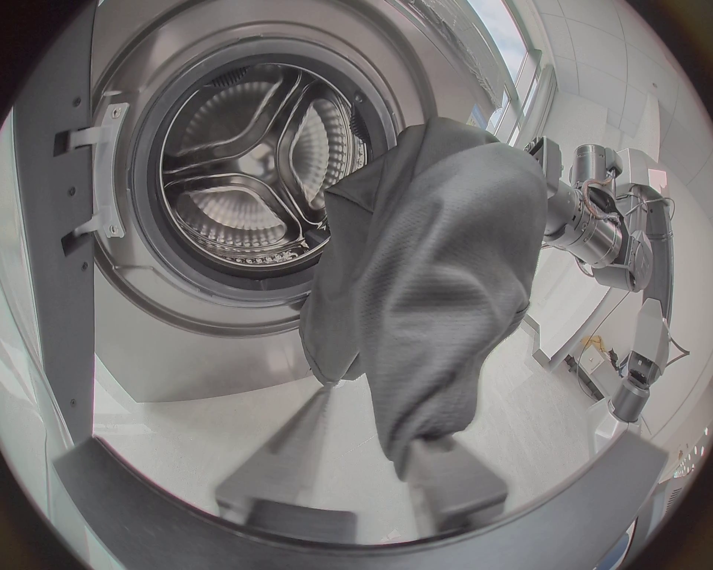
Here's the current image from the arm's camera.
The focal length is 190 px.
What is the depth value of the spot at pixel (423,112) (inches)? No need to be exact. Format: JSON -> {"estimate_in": 8}
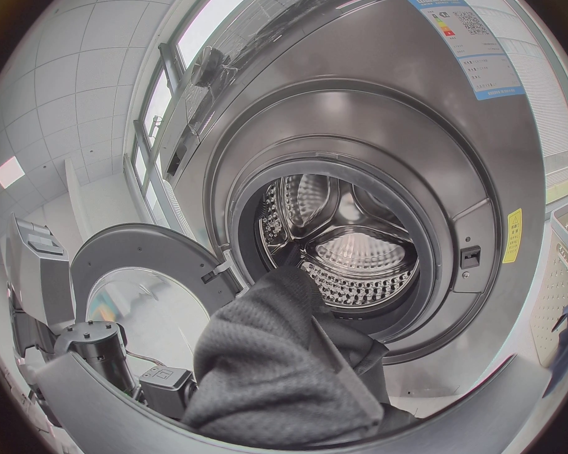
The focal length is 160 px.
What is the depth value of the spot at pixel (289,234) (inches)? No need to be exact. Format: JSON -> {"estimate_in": 24}
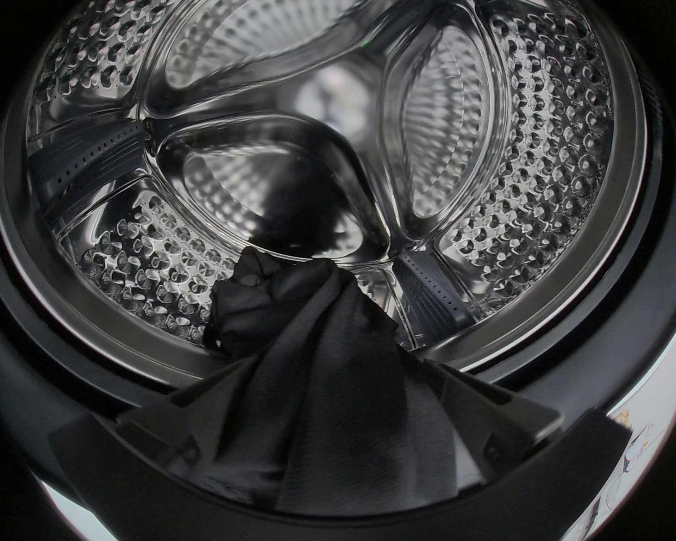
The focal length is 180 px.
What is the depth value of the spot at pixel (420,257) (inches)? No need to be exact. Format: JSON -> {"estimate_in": 11}
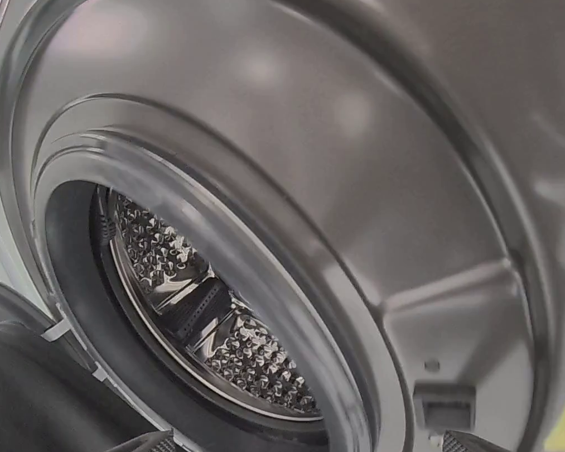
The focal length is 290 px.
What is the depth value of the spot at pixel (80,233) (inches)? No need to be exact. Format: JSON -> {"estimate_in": 10}
